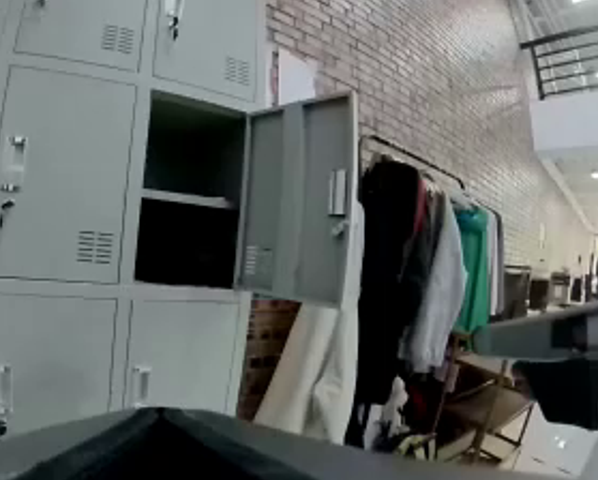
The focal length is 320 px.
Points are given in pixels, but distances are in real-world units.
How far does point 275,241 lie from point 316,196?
0.12 m

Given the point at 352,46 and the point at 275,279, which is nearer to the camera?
the point at 275,279

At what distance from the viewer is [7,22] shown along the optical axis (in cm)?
38.3

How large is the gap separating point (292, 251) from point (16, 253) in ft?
1.75

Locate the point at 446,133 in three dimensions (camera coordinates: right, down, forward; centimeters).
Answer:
(116.7, -79.4, 260.3)

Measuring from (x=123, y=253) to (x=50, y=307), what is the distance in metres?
0.17

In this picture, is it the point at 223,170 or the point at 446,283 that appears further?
the point at 446,283

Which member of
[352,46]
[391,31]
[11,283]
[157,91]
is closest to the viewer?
[11,283]

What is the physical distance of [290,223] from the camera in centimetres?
68.9

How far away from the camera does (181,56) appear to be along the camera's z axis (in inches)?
25.40

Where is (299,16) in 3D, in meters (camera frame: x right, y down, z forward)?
(0.079, -1.122, 1.548)

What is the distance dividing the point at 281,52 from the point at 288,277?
1208 millimetres

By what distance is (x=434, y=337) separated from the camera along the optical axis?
4.246ft

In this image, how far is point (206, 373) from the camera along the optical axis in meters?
0.67

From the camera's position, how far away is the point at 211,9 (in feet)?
2.32

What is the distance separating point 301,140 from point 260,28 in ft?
1.25

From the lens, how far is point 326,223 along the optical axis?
650mm

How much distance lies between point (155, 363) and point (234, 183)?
1.484 ft

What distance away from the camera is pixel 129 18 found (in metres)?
0.56

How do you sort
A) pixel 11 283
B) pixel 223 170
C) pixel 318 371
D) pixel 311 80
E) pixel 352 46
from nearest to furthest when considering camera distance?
1. pixel 11 283
2. pixel 223 170
3. pixel 318 371
4. pixel 311 80
5. pixel 352 46

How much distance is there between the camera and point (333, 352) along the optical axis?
1.09 m

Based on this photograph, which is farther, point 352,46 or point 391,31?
point 391,31

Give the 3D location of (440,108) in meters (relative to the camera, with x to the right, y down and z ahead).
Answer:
(1.126, -0.982, 2.565)
